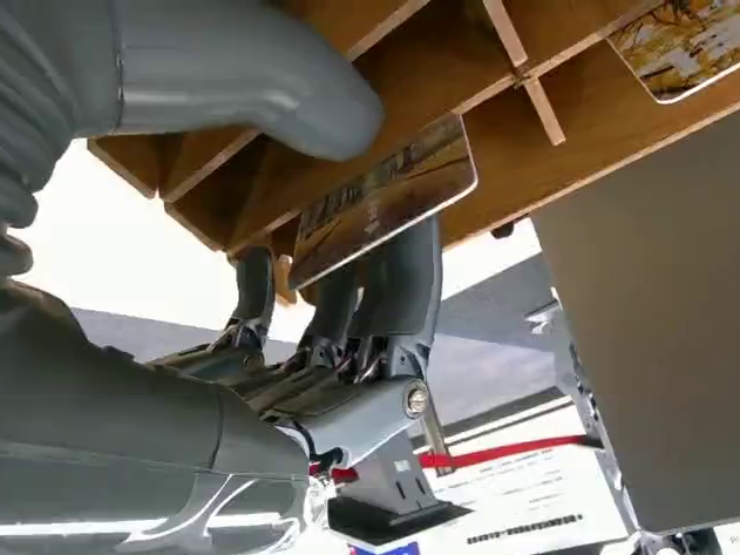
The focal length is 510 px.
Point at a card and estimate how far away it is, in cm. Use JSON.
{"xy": [387, 200], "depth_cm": 12.4}
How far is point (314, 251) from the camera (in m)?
0.13
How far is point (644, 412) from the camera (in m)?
0.24
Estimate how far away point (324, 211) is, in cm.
14.2
